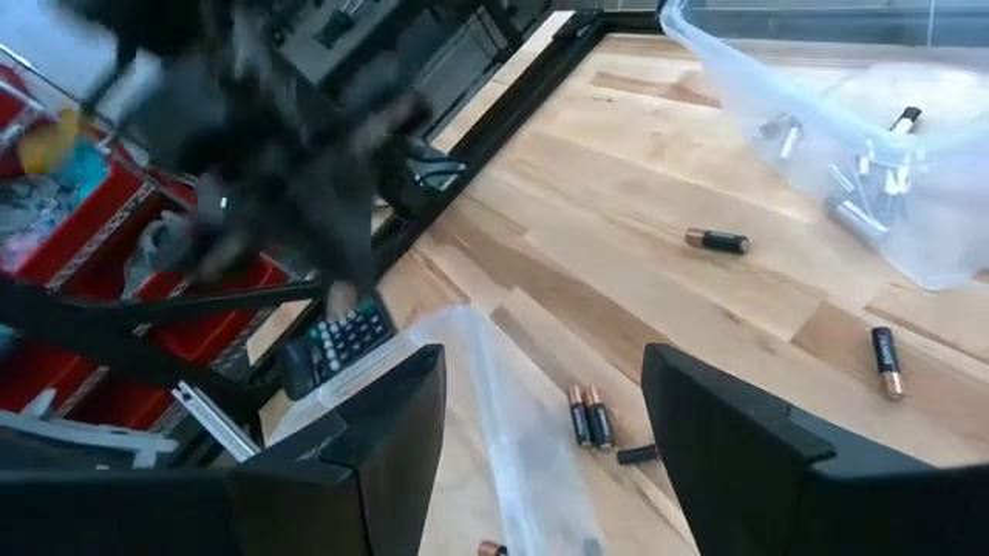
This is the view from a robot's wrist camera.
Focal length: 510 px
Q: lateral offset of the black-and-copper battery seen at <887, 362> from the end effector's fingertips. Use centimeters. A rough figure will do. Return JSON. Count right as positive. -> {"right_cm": 21}
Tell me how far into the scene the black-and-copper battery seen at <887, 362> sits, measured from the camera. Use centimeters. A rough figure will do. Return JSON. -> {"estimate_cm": 29}
